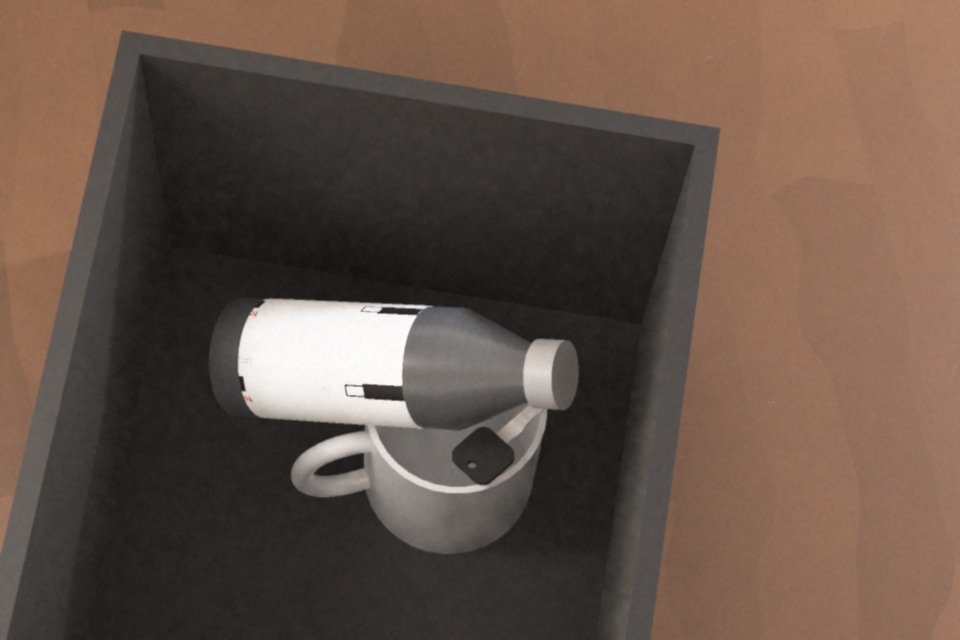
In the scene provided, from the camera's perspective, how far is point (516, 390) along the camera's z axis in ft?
3.717

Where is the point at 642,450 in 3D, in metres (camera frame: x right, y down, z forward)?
(0.070, 0.056, 1.141)

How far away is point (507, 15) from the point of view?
1390 mm

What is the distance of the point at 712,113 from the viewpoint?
1.376 meters

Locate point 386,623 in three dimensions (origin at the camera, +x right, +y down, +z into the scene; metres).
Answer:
(-0.045, 0.146, 1.267)

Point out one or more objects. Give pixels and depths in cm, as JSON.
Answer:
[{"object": "key", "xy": [491, 448], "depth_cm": 118.9}]

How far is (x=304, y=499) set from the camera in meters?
1.287

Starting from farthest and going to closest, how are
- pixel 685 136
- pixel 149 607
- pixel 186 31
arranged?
pixel 186 31
pixel 149 607
pixel 685 136

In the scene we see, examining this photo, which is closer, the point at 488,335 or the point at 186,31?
the point at 488,335

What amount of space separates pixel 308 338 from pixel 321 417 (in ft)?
0.123

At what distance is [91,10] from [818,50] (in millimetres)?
382

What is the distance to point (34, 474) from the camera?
1060 mm

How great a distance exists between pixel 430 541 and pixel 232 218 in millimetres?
184

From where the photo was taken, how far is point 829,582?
128.9cm

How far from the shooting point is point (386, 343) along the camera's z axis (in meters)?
1.144

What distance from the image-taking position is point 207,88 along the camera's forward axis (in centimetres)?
115.0

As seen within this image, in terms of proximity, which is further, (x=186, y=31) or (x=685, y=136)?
(x=186, y=31)

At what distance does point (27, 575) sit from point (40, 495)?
0.033 metres
